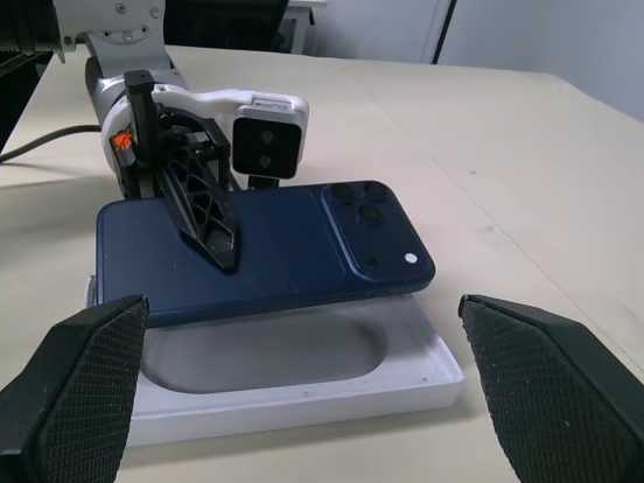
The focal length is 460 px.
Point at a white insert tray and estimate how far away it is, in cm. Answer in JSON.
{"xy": [368, 358], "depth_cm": 23.0}
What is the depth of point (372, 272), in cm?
20.1
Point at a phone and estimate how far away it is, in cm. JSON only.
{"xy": [319, 244], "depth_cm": 20.9}
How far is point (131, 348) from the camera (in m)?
0.09
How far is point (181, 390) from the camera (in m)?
0.21
